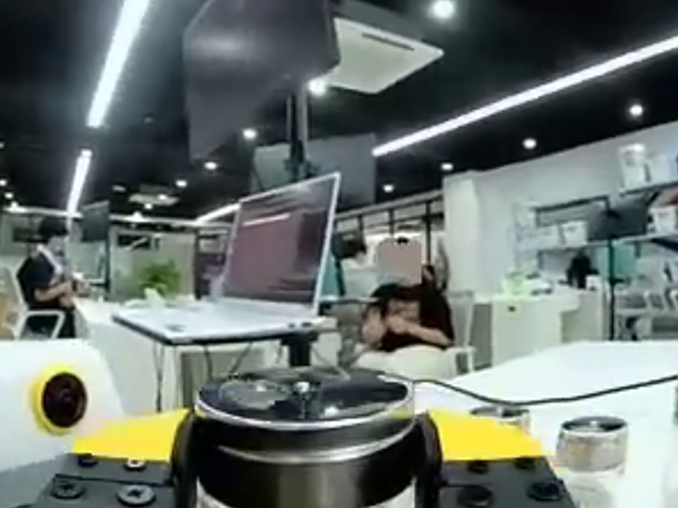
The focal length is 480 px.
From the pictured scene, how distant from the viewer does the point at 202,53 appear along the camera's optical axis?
1013 mm

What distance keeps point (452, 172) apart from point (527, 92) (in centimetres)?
197.4

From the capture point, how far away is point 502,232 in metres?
5.452

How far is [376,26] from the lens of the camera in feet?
9.430

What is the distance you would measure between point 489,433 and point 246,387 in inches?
2.19

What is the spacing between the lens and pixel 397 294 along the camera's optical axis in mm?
2521

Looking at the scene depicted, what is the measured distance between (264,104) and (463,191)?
198.84 inches

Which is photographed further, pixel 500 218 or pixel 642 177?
pixel 500 218

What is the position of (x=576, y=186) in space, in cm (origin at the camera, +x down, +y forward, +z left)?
(-70.4, 500.9, -270.8)

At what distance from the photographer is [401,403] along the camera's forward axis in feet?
0.334

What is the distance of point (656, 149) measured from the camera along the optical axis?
14.561 ft

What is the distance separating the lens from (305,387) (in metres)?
0.109

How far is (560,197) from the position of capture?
5.112 metres

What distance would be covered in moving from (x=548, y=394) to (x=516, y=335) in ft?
9.356

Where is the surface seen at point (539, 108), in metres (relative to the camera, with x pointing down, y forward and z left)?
(-1.550, 4.859, -2.241)

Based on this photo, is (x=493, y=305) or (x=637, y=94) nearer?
(x=493, y=305)

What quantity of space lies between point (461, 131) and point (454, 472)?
214.62 inches

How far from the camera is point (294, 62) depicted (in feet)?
2.318

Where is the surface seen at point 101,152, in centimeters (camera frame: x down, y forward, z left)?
(-120.1, 531.9, 289.4)

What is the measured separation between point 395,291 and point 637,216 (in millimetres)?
2223

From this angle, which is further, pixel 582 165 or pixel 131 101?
pixel 582 165

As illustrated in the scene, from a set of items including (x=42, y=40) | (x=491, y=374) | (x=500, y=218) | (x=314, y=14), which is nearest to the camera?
(x=314, y=14)

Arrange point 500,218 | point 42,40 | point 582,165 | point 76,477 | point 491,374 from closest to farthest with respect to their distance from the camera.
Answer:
point 76,477 → point 491,374 → point 42,40 → point 582,165 → point 500,218
